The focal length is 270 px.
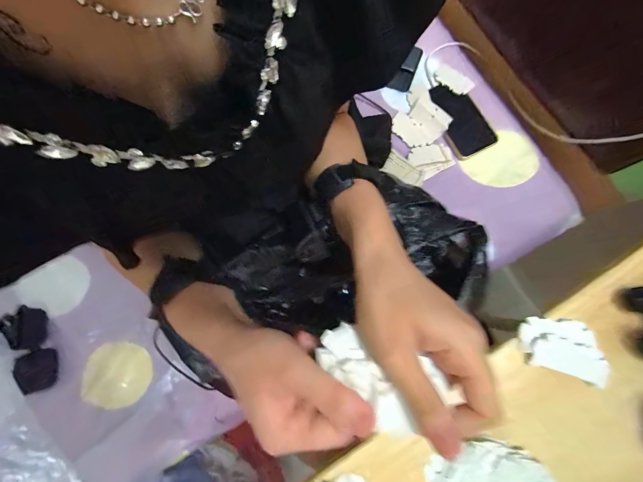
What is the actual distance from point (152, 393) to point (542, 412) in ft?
1.68

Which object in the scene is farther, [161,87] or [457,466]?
[457,466]

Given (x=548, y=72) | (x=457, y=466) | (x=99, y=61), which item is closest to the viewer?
(x=99, y=61)

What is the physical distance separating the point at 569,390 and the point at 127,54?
43.0cm

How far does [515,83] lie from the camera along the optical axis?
0.46 meters

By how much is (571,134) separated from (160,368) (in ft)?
2.47

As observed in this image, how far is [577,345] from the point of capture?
0.848 ft

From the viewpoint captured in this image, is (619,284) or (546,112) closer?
(619,284)

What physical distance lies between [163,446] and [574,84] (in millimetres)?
795

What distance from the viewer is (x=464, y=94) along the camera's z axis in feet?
1.57

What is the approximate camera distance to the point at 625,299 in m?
0.28

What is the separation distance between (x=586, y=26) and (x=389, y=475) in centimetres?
54.1

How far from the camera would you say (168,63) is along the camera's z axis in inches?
6.03

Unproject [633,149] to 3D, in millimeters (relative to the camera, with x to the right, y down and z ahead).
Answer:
(439, -129, 383)

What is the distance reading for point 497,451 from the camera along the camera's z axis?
23.5 cm

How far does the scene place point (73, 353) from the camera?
440mm

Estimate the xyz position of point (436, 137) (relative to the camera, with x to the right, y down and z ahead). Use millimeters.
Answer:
(201, -181, 475)

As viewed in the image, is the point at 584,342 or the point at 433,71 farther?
the point at 433,71

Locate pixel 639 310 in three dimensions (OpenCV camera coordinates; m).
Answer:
(0.320, 0.070, 0.274)

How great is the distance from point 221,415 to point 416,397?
40.6 centimetres

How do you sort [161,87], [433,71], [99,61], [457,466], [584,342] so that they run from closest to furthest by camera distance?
[99,61] < [161,87] < [457,466] < [584,342] < [433,71]

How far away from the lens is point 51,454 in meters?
0.23

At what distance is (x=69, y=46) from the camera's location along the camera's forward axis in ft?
0.41
